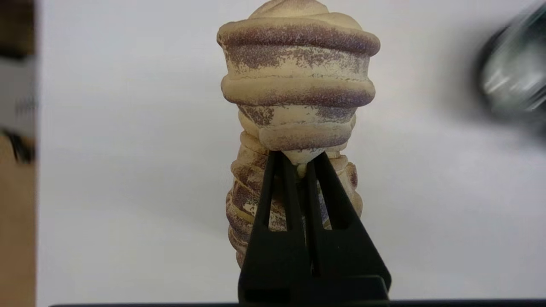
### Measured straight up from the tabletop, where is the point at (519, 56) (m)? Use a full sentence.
Measured up from the tabletop, the point at (519, 56) is at 0.045 m.

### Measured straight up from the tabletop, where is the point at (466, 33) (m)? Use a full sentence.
Measured up from the tabletop, the point at (466, 33) is at 0.000 m.

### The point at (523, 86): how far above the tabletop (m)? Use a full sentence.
The point at (523, 86) is 0.043 m above the tabletop.

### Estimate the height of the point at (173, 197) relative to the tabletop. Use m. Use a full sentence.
The point at (173, 197) is 0.000 m above the tabletop.

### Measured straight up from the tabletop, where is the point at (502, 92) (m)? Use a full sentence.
Relative to the tabletop, the height of the point at (502, 92) is 0.044 m.

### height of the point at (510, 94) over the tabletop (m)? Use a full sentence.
Measured up from the tabletop, the point at (510, 94) is at 0.043 m.

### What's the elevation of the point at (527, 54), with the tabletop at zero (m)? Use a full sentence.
The point at (527, 54) is 0.044 m above the tabletop.

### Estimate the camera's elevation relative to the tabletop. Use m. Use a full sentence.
The lens's height over the tabletop is 0.233 m.

